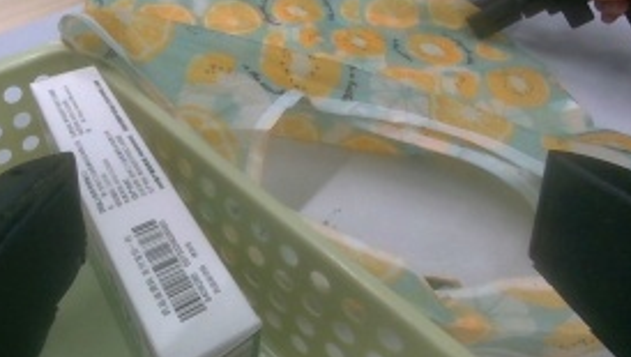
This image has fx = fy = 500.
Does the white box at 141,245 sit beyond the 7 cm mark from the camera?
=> yes
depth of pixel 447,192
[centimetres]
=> ~31.9 cm
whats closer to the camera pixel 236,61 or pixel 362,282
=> pixel 362,282
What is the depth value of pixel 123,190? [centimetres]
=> ~16.2 cm
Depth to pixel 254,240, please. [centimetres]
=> ~19.7 cm
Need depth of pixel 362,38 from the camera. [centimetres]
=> ~41.5 cm
